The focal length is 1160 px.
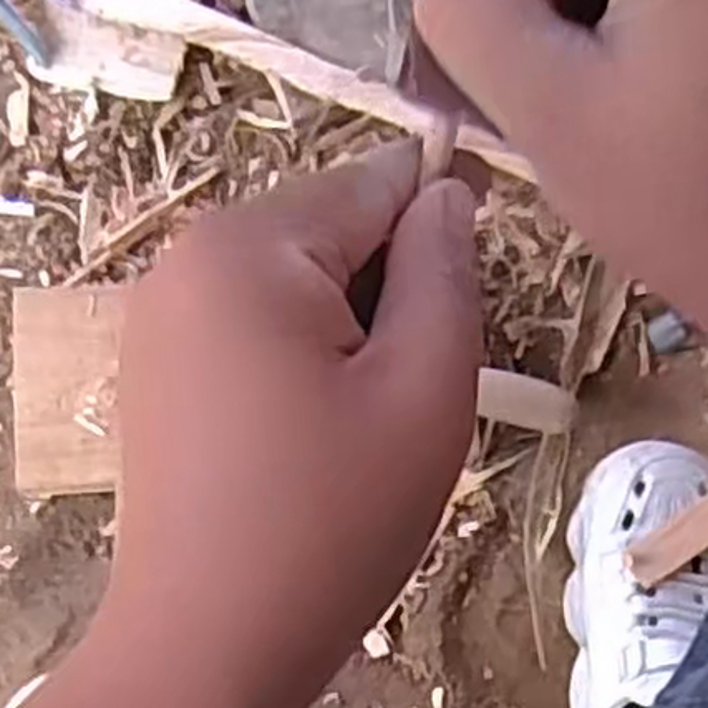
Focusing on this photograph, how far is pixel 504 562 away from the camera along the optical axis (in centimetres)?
69.9

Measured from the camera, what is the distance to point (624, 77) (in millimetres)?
259

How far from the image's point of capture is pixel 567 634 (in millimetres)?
691

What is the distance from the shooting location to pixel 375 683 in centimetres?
68.1

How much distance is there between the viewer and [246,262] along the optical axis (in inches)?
9.09

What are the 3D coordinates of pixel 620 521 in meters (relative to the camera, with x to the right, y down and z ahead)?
(0.153, 0.096, 0.654)

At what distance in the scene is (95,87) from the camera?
2.517 ft

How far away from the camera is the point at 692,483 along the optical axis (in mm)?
663

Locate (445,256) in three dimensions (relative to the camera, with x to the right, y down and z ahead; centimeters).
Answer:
(2.0, -2.1, 25.9)

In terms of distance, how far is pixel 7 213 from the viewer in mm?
755

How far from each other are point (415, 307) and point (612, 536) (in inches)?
17.28

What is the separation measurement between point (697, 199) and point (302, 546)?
0.393 feet

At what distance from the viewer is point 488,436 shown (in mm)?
719

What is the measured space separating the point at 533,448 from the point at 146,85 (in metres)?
0.334

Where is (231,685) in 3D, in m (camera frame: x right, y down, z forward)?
(-0.023, 0.062, 0.209)

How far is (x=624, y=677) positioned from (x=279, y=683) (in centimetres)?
43.6
